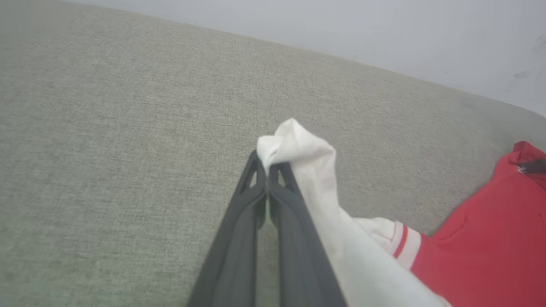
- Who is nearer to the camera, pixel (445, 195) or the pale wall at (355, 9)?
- Pixel (445, 195)
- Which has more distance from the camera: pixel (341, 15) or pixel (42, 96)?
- Pixel (341, 15)
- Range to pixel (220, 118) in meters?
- 0.196 metres
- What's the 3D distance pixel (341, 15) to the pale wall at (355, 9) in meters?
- 0.029 metres
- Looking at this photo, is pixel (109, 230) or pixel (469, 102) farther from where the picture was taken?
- Pixel (469, 102)
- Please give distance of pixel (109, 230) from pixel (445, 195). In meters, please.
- 0.248 metres
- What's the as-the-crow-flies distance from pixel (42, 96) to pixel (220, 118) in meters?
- 0.129 metres
